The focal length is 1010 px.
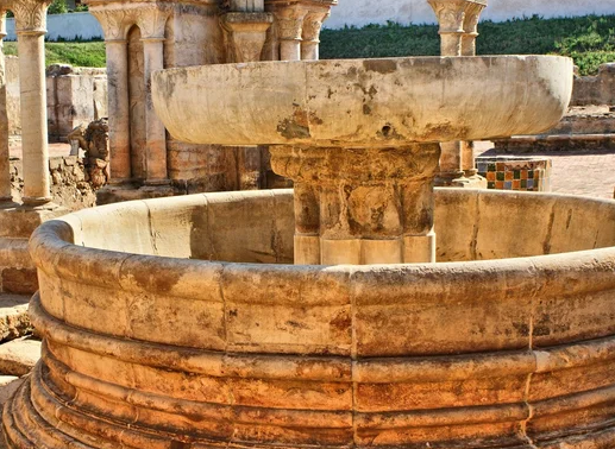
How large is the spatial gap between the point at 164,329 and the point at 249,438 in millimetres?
534

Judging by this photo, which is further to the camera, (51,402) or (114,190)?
(114,190)

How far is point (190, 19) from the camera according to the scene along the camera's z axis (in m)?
9.11

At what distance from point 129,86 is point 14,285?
259 cm

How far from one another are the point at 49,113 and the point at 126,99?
1646 cm

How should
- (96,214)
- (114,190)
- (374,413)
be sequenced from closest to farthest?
1. (374,413)
2. (96,214)
3. (114,190)

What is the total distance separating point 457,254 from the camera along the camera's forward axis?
658cm

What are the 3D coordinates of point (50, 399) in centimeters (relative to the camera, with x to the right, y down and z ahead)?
(-107, 73, 422)

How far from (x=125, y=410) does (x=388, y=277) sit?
1.19m

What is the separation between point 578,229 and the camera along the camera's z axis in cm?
587

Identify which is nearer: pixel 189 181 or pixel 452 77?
pixel 452 77

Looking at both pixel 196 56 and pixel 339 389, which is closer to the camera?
pixel 339 389

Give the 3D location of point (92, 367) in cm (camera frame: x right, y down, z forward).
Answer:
(-87, 58, 408)

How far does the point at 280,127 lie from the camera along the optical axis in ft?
13.3

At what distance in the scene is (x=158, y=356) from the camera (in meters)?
3.78

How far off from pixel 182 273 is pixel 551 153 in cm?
1881

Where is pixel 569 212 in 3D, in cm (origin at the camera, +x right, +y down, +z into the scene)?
(155, -7, 595)

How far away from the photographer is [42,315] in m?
4.45

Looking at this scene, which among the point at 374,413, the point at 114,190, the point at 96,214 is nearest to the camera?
the point at 374,413

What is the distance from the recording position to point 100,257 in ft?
13.0

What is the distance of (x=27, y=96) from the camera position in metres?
7.66

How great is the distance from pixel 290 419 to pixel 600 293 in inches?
49.5

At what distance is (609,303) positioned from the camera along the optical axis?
3.82 m
